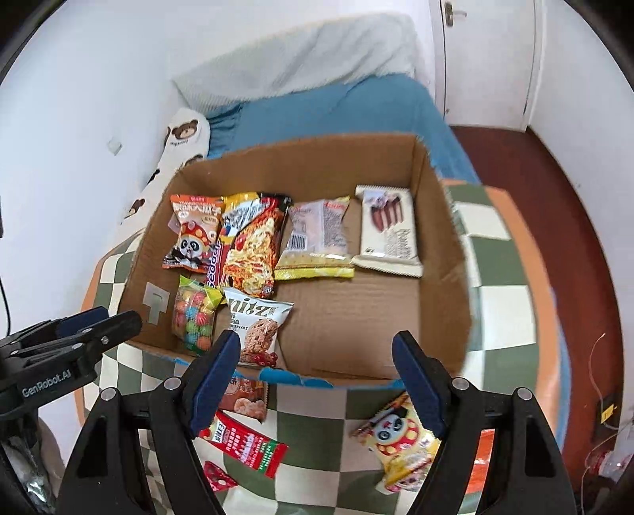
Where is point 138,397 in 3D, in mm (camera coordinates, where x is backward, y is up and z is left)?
(-62, -47, 65)

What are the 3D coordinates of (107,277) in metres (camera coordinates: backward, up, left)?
(-0.388, -0.020, 0.456)

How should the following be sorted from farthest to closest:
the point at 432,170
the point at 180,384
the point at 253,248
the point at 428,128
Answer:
the point at 428,128 → the point at 253,248 → the point at 432,170 → the point at 180,384

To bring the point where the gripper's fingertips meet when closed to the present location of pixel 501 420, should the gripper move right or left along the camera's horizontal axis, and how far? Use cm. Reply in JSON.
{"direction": "right", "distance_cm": 6.3}

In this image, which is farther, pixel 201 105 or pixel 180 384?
pixel 201 105

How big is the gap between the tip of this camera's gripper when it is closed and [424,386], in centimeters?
6.7

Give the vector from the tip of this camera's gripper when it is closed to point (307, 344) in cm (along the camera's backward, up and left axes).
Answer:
(-13.2, -4.7, 1.1)

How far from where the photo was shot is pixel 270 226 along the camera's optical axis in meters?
0.295

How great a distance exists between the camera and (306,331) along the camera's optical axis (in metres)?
0.268

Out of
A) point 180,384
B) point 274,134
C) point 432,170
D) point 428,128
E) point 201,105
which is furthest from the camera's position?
point 201,105

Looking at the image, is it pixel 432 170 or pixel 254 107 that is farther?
pixel 254 107

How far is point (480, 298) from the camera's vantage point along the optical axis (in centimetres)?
23.8

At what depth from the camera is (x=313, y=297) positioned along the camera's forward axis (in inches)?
11.16

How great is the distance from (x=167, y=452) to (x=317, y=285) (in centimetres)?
25.2

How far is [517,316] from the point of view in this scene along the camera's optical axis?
217 mm

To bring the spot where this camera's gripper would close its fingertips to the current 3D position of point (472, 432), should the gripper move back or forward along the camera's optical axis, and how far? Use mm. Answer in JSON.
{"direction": "back", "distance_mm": 81}

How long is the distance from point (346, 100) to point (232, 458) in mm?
1403

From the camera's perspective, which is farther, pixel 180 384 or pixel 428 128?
pixel 428 128

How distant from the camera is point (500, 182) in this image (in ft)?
3.769

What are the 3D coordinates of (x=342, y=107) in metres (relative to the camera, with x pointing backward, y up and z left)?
(-1.016, 0.795, -0.126)

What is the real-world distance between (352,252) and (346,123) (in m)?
0.924

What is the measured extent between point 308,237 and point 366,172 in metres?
0.113

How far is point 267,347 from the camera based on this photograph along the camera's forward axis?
24.0 centimetres

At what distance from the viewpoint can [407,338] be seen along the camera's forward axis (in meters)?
0.100

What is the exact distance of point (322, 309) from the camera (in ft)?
0.903

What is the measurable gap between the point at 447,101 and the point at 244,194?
1.793m

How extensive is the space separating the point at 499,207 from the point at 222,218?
1.421 feet
